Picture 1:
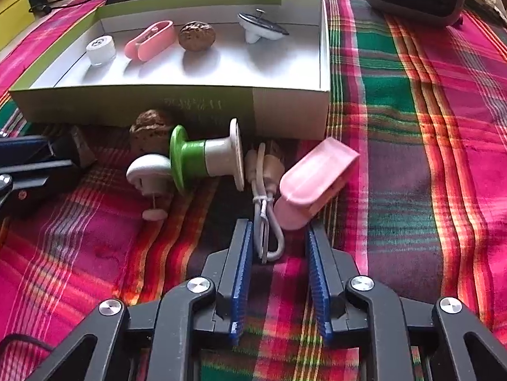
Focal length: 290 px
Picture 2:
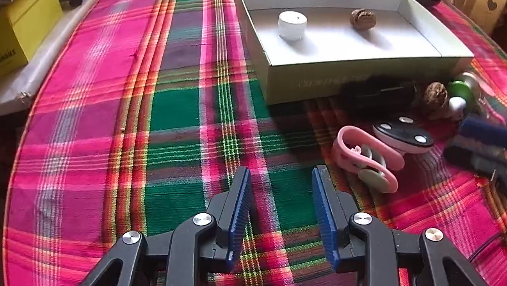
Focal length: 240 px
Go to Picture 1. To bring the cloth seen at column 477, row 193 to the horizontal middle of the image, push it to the left.
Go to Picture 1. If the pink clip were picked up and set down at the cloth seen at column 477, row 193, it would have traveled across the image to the right.
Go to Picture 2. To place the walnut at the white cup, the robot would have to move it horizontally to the left in the image.
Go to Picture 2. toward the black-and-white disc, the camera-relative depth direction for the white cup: closer
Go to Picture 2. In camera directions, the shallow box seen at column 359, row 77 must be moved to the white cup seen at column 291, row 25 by 2 inches left, 2 inches up and 2 inches forward.
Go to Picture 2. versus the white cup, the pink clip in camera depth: closer
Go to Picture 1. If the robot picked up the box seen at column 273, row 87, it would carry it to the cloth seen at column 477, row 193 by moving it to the right in the frame.
